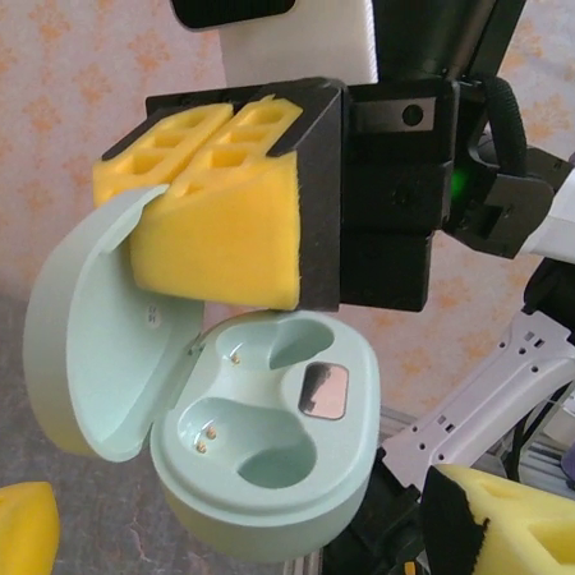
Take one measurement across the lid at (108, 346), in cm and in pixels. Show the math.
Real size: about 4.9 cm
Edge pixels: (85, 453), (143, 189)
Apparent size = sqrt((143 - 85)^2 + (453 - 189)^2) = 270 px
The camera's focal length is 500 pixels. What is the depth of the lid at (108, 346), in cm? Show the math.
Distance = focal length * real size / apparent size = 500 * 4.9 / 270 = 9.1 cm
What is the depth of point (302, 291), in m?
0.113
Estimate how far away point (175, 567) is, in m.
0.490
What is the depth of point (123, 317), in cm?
9.6
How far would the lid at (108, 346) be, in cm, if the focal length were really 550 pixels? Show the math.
Distance = focal length * real size / apparent size = 550 * 4.9 / 270 = 10.0 cm
